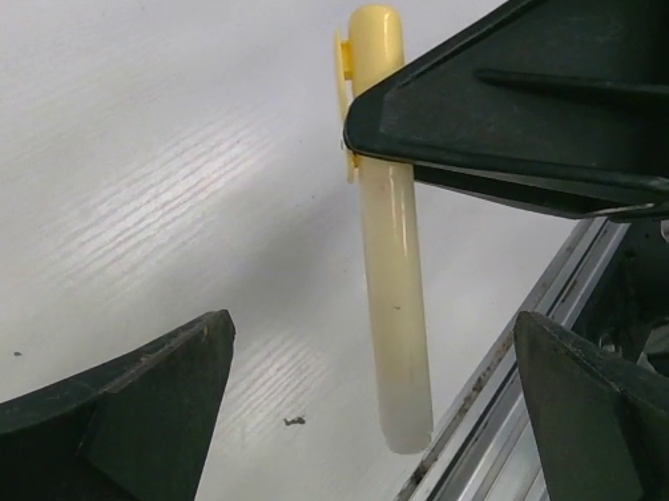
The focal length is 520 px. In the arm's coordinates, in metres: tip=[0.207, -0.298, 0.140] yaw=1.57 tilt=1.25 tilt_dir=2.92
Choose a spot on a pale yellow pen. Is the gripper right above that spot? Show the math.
Pale yellow pen: at (397, 311)
Where the gripper would land: (373, 320)
Error right in the picture ~ -0.004 m
Error up in the picture ~ -0.001 m
Picture right, in the arm's axes = (cos(yaw), sin(yaw)) = (cos(1.57), sin(1.57)) = (0.001, 1.000)
Picture up, in the arm's axes = (-sin(yaw), cos(yaw)) = (-1.000, 0.001)
Move = error right * picture right + error up * picture up = -0.004 * (0.001, 1.000) + (-0.001) * (-1.000, 0.001) = (0.001, -0.004) m
Goal = tip + move = (0.207, -0.298) + (0.001, -0.004) = (0.208, -0.302) m
Distance to move = sqrt(0.001**2 + (-0.004)**2) = 0.004 m
Lined up (within 0.02 m)? 0.004 < 0.02, so yes
